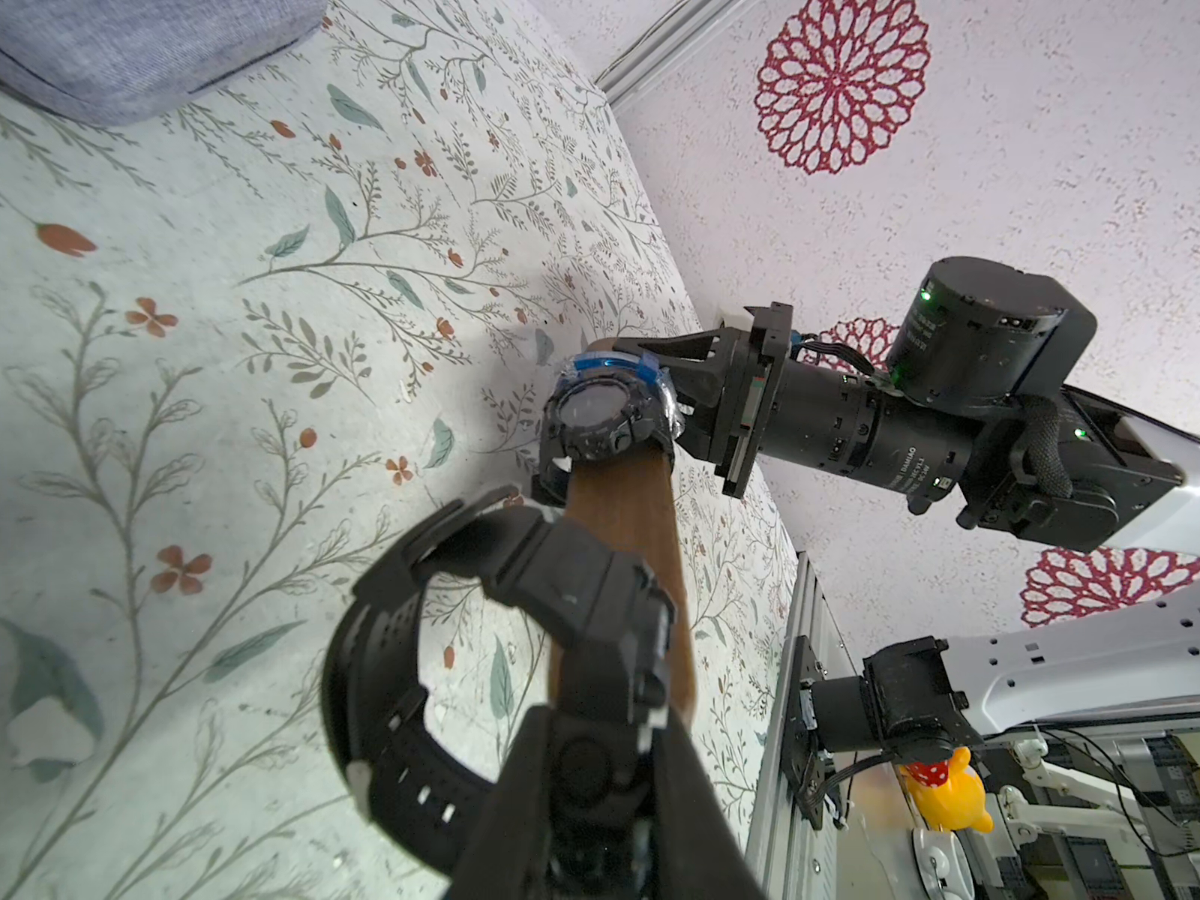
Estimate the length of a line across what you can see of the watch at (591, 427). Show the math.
Real size ≈ 5.8 cm
Opposite edges: (542, 420), (673, 440)
Size in pixels = √((673 - 542)² + (440 - 420)²) = 133 px
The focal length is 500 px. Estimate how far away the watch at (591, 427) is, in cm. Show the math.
Distance from the camera = focal length × real size / size in pixels = 500 × 5.8 / 133 = 21.8 cm
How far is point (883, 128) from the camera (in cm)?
67.0
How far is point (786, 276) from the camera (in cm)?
76.2
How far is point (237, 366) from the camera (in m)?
0.167
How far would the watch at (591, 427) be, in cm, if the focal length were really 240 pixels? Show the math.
Distance from the camera = focal length × real size / size in pixels = 240 × 5.8 / 133 = 10.5 cm
